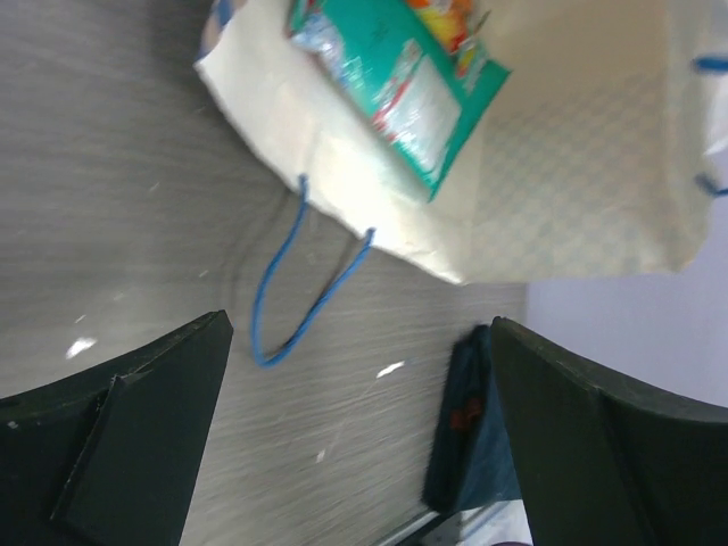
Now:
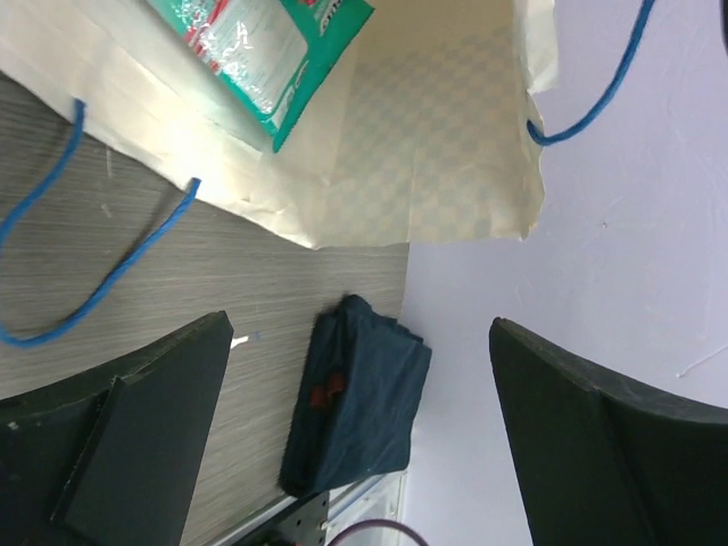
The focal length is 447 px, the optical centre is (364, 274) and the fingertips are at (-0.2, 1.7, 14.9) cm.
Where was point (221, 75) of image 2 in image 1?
[394, 144]
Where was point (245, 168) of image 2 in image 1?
[404, 218]
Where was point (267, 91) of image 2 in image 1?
[430, 153]
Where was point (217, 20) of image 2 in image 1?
[397, 103]
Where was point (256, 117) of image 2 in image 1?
[418, 175]
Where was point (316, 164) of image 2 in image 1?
[460, 209]
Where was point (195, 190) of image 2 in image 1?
[371, 238]
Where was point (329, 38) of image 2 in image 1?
[473, 101]
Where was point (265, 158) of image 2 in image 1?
[420, 208]
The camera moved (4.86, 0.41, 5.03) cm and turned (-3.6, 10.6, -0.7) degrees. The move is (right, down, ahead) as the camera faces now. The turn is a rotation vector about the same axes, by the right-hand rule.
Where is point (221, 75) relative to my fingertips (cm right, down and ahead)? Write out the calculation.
Match in image 1: (394, 144)
Lens distortion: small
With the camera's turn undone = (394, 144) rotated by (3.6, -10.6, 0.7) degrees = (313, 112)
Parallax in x = 313 - 221 = 92 px
Pixels from centre = 313 - 364 = -51 px
Depth = (focal length * move right - pixels from centre * move ahead) / parallax = (447 * 4.86 - (-51) * 5.03) / 92 = (2172.42 - (-256.53)) / 92 = 2428.95 / 92 = 26.4 cm
Right of the camera ~ -8.5 cm
Down from the camera ~ -11.9 cm
Offset = (right, down, depth) - fingertips = (-8.5, -11.9, 26.4) - (-0.2, 1.7, 14.9) = (-8.3, -13.6, 11.5) cm
Between the fingers? no
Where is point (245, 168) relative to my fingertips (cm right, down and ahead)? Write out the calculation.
Match in image 1: (404, 218)
Lens distortion: small
With the camera's turn undone = (404, 218) rotated by (3.6, -10.6, 0.7) degrees = (322, 189)
Parallax in x = 322 - 245 = 77 px
Pixels from centre = 322 - 364 = -42 px
Depth = (focal length * move right - pixels from centre * move ahead) / parallax = (447 * 4.86 - (-42) * 5.03) / 77 = (2172.42 - (-211.26)) / 77 = 2383.68 / 77 = 31.0 cm
Right of the camera = (x - centre x) * depth / focal length = (245 - 364) * 31.0 / 447 = -8.3 cm
Down from the camera = (y - centre y) * depth / focal length = (168 - 274) * 31.0 / 447 = -7.4 cm
Offset = (right, down, depth) - fingertips = (-8.3, -7.4, 31.0) - (-0.2, 1.7, 14.9) = (-8.1, -9.1, 16.1) cm
Between the fingers? no
